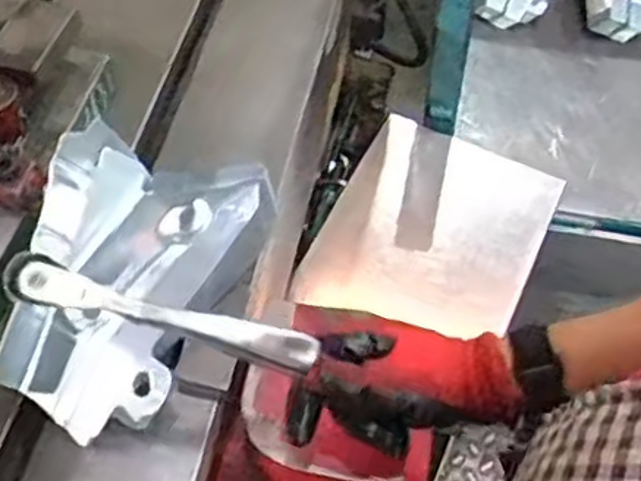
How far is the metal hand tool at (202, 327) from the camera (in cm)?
44.5
